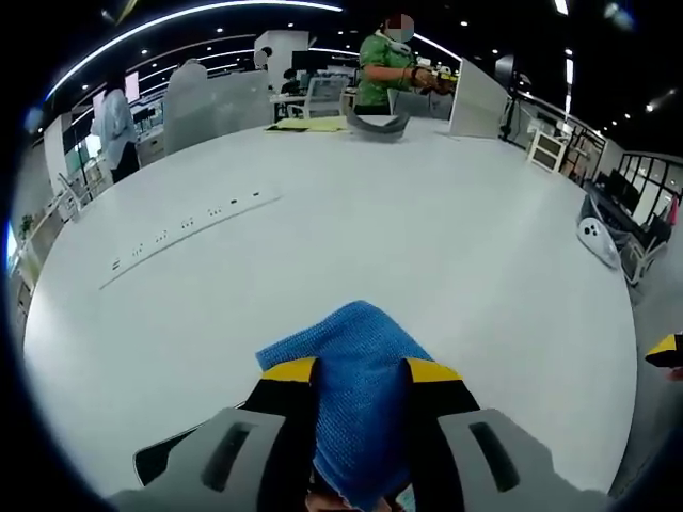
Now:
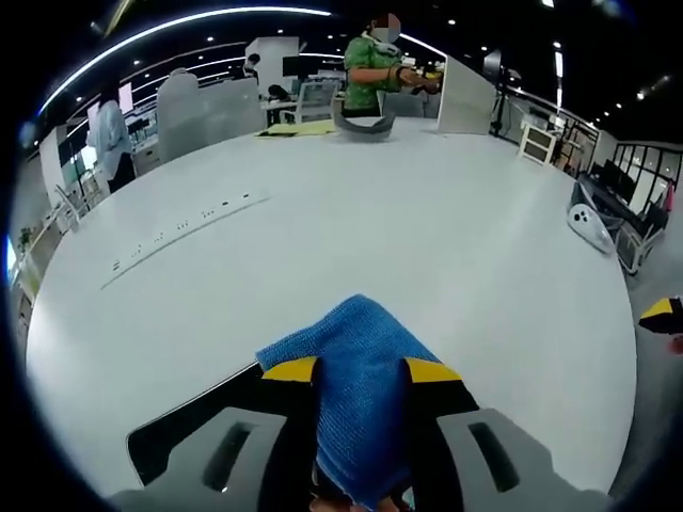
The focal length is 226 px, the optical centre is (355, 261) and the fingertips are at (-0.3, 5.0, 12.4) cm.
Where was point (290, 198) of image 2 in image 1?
[303, 200]
